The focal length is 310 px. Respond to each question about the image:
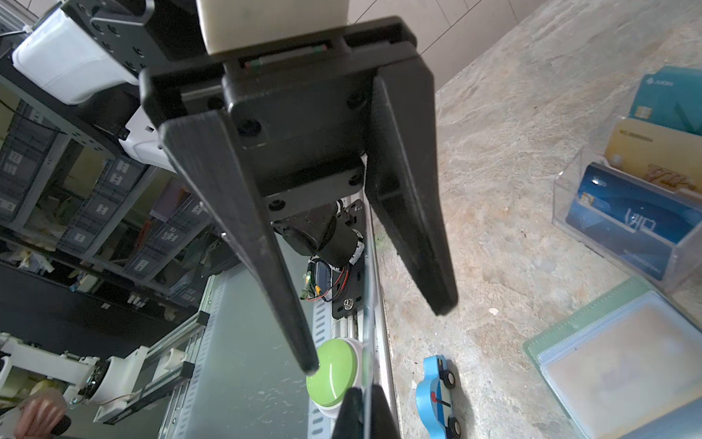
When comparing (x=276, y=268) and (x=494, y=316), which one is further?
(x=494, y=316)

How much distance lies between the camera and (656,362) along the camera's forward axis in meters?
0.20

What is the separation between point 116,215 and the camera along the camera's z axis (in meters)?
2.25

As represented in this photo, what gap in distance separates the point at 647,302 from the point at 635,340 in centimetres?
2.9

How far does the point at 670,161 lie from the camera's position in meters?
0.22

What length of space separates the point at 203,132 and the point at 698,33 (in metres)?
0.47

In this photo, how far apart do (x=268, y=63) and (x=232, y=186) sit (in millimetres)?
42

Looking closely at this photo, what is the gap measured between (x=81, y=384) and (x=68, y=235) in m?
2.11

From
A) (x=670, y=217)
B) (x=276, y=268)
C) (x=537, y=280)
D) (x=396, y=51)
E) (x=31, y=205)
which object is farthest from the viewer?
(x=31, y=205)

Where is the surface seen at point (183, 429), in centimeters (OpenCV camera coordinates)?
(-31.4, 36.9, 58.3)

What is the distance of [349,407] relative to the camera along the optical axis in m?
0.08

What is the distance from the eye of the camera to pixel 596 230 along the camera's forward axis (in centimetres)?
26.5

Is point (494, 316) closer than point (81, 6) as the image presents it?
No

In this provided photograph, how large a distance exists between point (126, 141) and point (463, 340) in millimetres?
412

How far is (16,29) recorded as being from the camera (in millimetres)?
540

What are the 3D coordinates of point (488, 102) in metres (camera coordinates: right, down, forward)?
(0.207, -0.164, 0.468)

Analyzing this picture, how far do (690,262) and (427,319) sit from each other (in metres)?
0.22

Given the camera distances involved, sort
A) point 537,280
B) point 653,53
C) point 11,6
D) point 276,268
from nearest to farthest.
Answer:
point 276,268, point 537,280, point 653,53, point 11,6

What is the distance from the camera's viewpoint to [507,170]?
382 mm

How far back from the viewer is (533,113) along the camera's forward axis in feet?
1.31

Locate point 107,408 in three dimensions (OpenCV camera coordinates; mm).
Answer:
(-625, 454, 803)

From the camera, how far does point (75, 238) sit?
7.755 ft
